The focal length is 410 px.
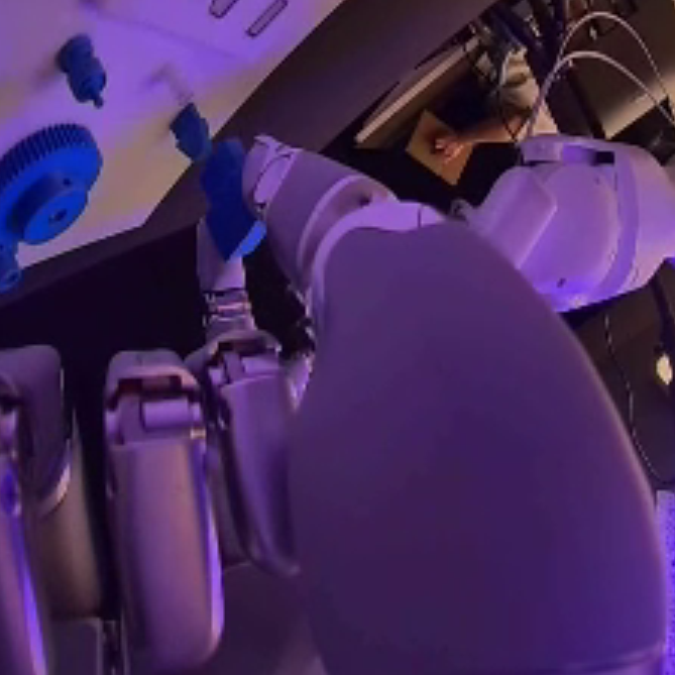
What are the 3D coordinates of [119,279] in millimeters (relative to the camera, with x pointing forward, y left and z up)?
(382, 224, 46)

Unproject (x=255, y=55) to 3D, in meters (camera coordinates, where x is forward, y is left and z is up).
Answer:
(0.202, 0.045, 0.125)

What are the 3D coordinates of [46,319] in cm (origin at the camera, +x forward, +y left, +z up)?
(30.1, 25.2, 1.0)

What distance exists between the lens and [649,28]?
3.038 feet

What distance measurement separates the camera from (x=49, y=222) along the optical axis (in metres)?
0.160

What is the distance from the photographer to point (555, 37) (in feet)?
1.891

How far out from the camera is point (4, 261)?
0.160 metres

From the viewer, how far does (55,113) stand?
5.22 inches

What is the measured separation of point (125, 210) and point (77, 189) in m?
0.127

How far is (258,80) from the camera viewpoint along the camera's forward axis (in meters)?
0.248

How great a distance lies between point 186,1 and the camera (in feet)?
0.416

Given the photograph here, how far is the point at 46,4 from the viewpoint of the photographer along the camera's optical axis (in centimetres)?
8.8

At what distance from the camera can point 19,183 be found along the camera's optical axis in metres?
0.133
